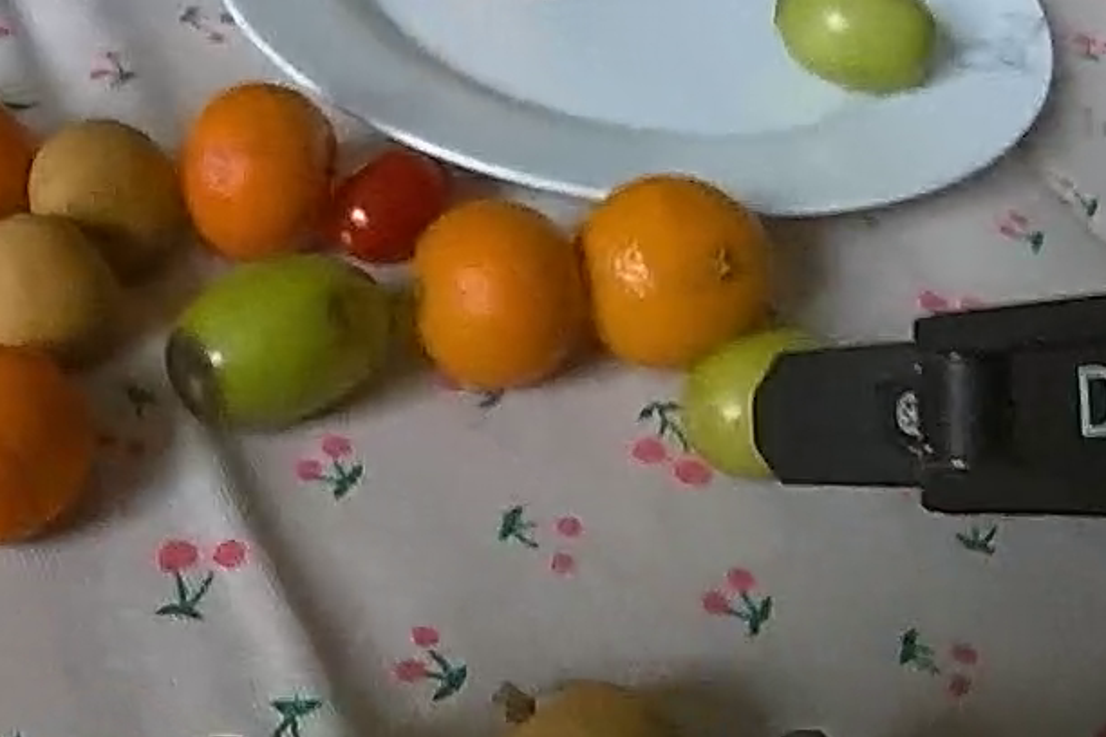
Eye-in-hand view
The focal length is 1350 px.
Prompt: If the orange at (680, 271)'s image x-coordinate (increasing rightward) were mistakenly reported using the green fruit at (850, 26)'s, would the value be too small or too large?
[A] too small [B] too large
Response: [B] too large

Prompt: For the green fruit at (850, 26) to be kept by the crop, which half of the frame should be trimmed off, right or left?
[A] right [B] left
Response: [B] left

